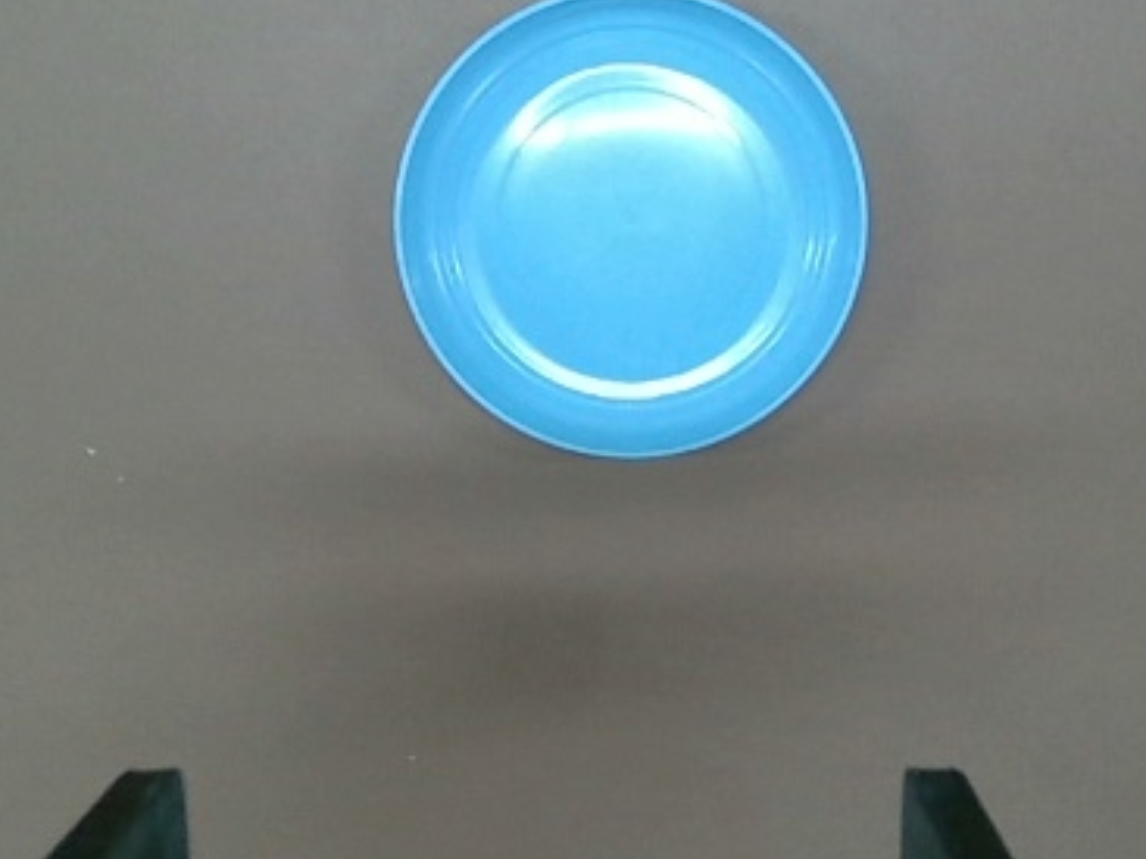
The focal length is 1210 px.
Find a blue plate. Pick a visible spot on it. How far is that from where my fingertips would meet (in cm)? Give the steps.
Where the fingertips would meet: pixel (548, 796), depth ≈ 16.4 cm
Blue plate: pixel (632, 176), depth ≈ 52.0 cm
Forward = object depth - fingertip depth = 52.0 - 16.4 = 35.6 cm
Right of the fingertips ≈ 1.4 cm
Down from the fingertips ≈ -13.2 cm
Straight-line distance = sqrt(forward^2 + right^2 + down^2) = sqrt(35.6^2 + 1.4^2 + (-13.2)^2) = 38.0 cm
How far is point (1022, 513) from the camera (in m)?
0.548
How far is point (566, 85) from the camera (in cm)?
51.5
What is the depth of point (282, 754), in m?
0.559
